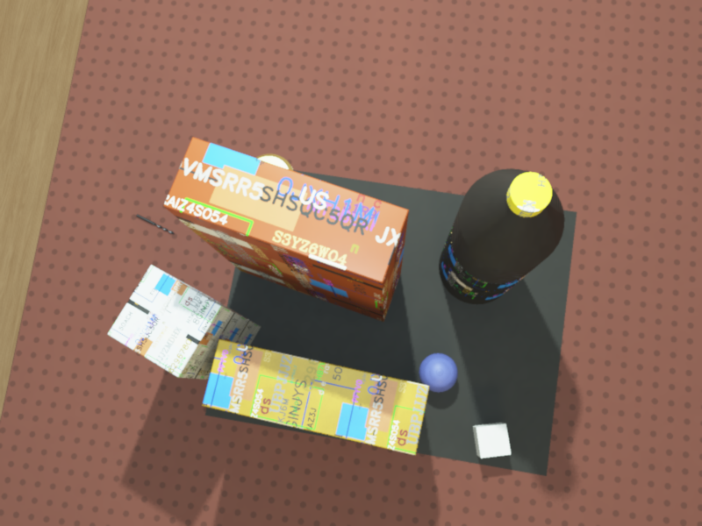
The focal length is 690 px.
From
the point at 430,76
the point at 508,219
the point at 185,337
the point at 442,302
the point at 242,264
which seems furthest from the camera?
the point at 430,76

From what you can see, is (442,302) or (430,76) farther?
(430,76)

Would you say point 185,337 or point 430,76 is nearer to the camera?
point 185,337

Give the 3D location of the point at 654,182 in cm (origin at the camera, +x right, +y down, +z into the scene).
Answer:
(36.0, -9.5, 82.0)

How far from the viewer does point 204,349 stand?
0.639 m

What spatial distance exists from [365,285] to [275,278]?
22.4cm

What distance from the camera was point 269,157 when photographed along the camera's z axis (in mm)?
708

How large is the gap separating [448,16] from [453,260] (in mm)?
367

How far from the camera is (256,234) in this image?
530 millimetres

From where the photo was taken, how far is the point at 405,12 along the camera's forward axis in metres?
0.877

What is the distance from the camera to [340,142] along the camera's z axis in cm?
84.9

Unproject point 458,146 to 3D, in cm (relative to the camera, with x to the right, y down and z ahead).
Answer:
(13.1, -14.2, 84.0)

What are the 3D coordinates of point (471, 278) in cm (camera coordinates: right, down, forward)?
(11.6, 1.5, 66.4)

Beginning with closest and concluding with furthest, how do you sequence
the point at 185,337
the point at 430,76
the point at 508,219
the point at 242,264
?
the point at 508,219
the point at 185,337
the point at 242,264
the point at 430,76

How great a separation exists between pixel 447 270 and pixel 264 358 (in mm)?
222

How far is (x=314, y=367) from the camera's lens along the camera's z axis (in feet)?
2.075

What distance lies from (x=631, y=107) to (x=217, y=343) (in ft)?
1.860

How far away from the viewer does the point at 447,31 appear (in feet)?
2.851

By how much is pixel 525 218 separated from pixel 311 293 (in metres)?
0.318

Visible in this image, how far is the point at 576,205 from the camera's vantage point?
2.690 feet

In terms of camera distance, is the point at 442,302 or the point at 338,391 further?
the point at 442,302

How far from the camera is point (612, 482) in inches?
29.95

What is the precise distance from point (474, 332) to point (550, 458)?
0.161m
